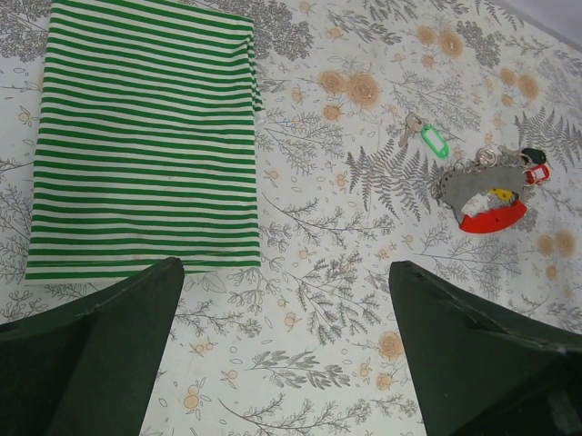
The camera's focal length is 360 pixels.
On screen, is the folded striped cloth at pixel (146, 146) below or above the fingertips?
above
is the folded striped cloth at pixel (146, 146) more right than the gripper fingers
no
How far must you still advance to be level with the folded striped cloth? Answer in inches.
roughly 7.2 inches
